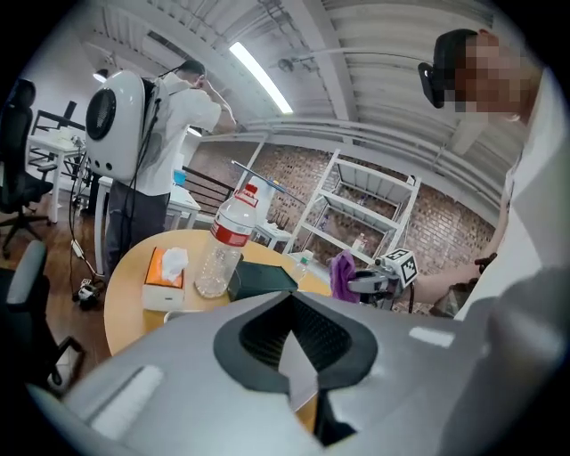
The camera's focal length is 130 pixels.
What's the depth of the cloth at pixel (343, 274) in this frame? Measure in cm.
26.1 centimeters.

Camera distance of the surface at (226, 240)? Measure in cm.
32.0 centimeters.

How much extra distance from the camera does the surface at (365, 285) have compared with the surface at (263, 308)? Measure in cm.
18.1 centimeters.

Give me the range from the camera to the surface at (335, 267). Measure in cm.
26.1 centimeters.

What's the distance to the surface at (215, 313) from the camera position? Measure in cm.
5.3 centimeters.

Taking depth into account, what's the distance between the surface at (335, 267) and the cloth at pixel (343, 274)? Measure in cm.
2.5 centimeters.

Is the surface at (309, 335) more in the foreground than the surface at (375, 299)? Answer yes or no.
Yes.

